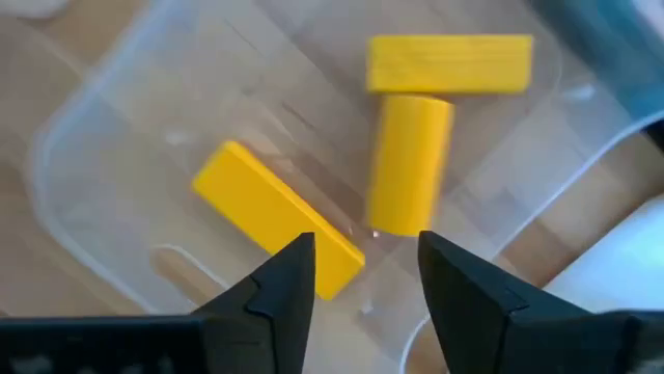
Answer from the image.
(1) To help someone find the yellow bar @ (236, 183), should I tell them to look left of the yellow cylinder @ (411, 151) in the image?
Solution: Yes
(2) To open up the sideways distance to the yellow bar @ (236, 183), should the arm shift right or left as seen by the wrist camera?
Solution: Right
